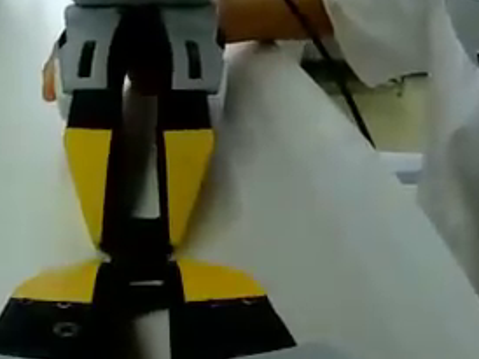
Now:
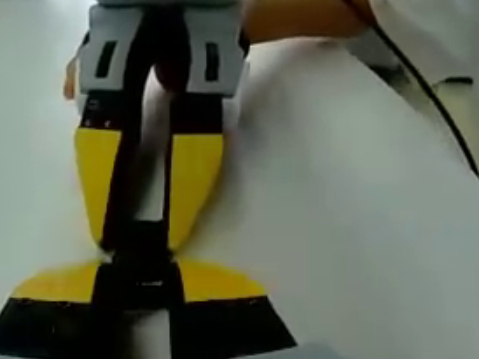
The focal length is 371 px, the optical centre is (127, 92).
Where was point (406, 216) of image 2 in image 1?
[293, 216]
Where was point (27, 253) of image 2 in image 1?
out of view
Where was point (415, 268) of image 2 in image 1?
[288, 276]
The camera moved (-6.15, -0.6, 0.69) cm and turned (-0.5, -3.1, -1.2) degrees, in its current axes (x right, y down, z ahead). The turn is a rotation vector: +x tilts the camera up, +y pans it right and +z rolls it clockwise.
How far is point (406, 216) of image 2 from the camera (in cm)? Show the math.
In image 1: (293, 216)
Lens distortion: too large to triangulate
Estimated depth ≈ 14.9 cm
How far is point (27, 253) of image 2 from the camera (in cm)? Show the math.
In image 1: out of view, so can't triangulate
Estimated depth ≈ 14.7 cm
